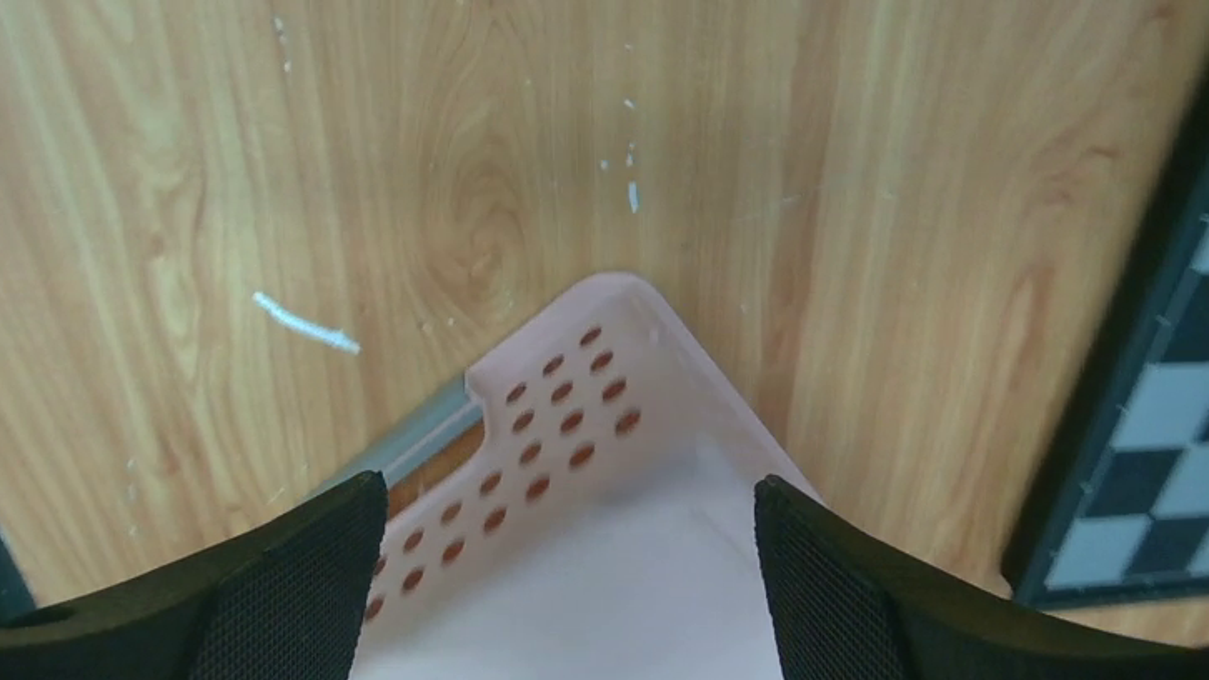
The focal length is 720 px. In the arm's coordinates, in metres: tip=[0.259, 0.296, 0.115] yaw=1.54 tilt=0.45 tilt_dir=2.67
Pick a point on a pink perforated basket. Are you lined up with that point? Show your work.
Pink perforated basket: pixel (565, 670)
Where the gripper would land: (522, 331)
Error right in the picture ≈ 0.000 m
Error up in the picture ≈ -0.065 m
Picture right, in the arm's axes = (cos(yaw), sin(yaw)) = (cos(1.54), sin(1.54)) = (0.031, 1.000)
Picture up, in the arm's axes = (-sin(yaw), cos(yaw)) = (-1.000, 0.031)
Move = error right · picture right + error up · picture up = 0.000 · (0.031, 1.000) + (-0.065) · (-1.000, 0.031) = (0.065, -0.002) m
New position = tip + move = (0.259, 0.296) + (0.065, -0.002) = (0.324, 0.294) m
Distance to move = √(0.065² + (-0.002)²) = 0.065 m
Lined up (within 0.02 m)? 0.065 ≥ 0.02, so no
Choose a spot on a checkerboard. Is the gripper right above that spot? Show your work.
Checkerboard: pixel (1188, 520)
Where the gripper would land: (522, 331)
Error right in the picture ≈ 0.274 m
Error up in the picture ≈ -0.098 m
Picture right, in the arm's axes = (cos(yaw), sin(yaw)) = (cos(1.54), sin(1.54)) = (0.031, 1.000)
Picture up, in the arm's axes = (-sin(yaw), cos(yaw)) = (-1.000, 0.031)
Move = error right · picture right + error up · picture up = 0.274 · (0.031, 1.000) + (-0.098) · (-1.000, 0.031) = (0.106, 0.271) m
New position = tip + move = (0.259, 0.296) + (0.106, 0.271) = (0.365, 0.567) m
Distance to move = √(0.106² + 0.271²) = 0.291 m
Lined up (within 0.02 m)? 0.291 ≥ 0.02, so no
